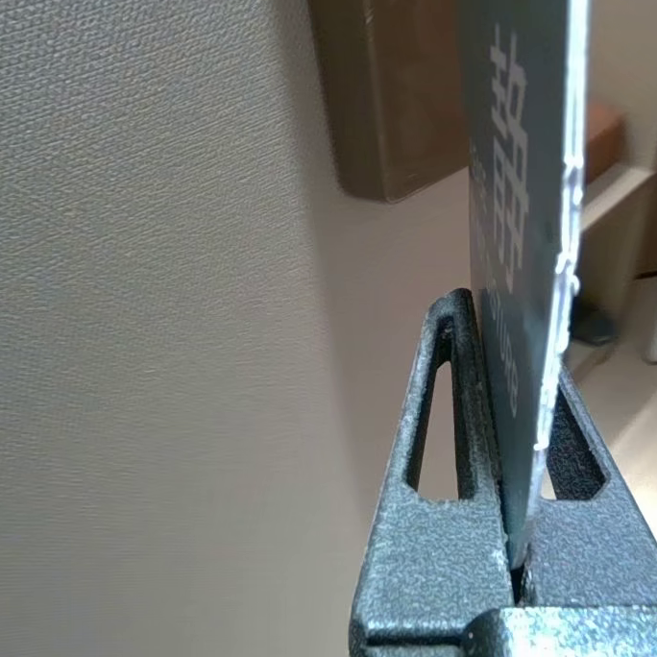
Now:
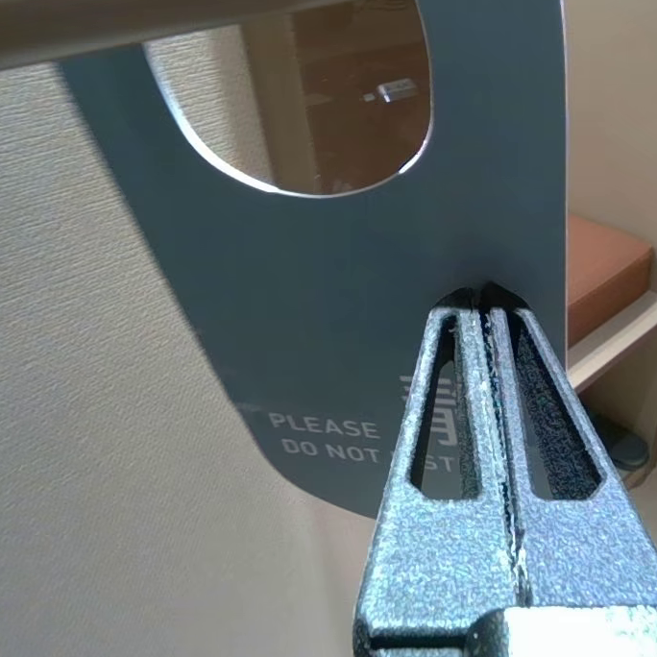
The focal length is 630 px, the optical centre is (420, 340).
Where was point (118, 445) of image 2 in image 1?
[114, 219]
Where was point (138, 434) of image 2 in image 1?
[137, 208]
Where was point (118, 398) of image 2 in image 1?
[111, 154]
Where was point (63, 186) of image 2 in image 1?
out of view
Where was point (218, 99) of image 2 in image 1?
out of view
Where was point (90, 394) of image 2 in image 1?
[77, 144]
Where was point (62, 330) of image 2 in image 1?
[35, 45]
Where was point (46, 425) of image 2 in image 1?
[26, 180]
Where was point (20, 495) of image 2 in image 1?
[2, 274]
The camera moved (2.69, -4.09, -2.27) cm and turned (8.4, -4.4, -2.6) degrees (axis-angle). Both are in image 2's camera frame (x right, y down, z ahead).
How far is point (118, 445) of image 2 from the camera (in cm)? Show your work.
Same point in image 1: (114, 219)
Lens distortion: small
Corrected for the turn = (114, 219) rotated by (-8.4, 4.4, 2.6) degrees = (180, 303)
Parallax in y = 303 - 445 = -142 px
Pixels from centre = 303 - 340 = -37 px
Depth = (focal length * move down - pixels from centre * move ahead) / parallax = (630 * (-4.09) - (-37) * (-2.27)) / (-142) = (-2576.7 - 83.99) / (-142) = -2660.69 / (-142) = 18.7 cm
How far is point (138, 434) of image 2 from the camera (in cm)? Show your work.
Same point in image 1: (137, 208)
Lens distortion: small
Corrected for the turn = (137, 208) rotated by (-8.4, 4.4, 2.6) degrees = (202, 294)
Parallax in y = 294 - 434 = -140 px
Pixels from centre = 294 - 340 = -46 px
Depth = (focal length * move down - pixels from centre * move ahead) / parallax = (630 * (-4.09) - (-46) * (-2.27)) / (-140) = (-2576.7 - 104.42) / (-140) = -2681.12 / (-140) = 19.2 cm
